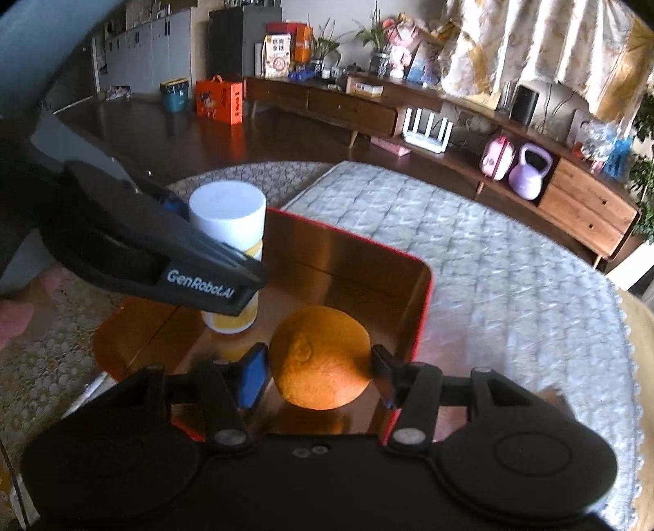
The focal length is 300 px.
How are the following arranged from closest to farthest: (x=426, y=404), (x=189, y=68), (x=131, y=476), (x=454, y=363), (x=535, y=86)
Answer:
(x=131, y=476)
(x=426, y=404)
(x=454, y=363)
(x=535, y=86)
(x=189, y=68)

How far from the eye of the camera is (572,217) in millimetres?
1060

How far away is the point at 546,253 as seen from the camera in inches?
14.14

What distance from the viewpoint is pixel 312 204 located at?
1.199 ft

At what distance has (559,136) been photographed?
3.676 ft

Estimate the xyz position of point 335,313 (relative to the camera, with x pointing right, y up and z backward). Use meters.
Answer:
(0.006, -0.014, -0.128)

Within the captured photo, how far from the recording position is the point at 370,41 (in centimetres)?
139.2

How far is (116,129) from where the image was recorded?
1925 millimetres

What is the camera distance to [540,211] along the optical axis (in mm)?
1165

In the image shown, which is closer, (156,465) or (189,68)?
(156,465)

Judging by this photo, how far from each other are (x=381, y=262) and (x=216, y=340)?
5.66 inches

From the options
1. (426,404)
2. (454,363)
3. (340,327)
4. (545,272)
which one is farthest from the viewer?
(545,272)

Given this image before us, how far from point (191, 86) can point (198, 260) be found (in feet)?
9.15

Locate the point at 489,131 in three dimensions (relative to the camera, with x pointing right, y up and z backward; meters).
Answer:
(0.953, 0.842, -1.389)

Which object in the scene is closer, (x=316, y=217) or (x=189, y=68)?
(x=316, y=217)

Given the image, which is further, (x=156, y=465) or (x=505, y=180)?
(x=505, y=180)

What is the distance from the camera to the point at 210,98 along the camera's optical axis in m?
1.83

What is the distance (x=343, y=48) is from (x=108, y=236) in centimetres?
212.8

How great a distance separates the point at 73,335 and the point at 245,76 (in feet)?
6.99

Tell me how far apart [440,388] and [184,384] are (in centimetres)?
7.7

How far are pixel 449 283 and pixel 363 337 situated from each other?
20.9 cm

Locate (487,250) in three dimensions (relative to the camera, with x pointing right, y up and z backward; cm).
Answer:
(21.1, 3.7, -34.5)

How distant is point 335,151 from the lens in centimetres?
164.0
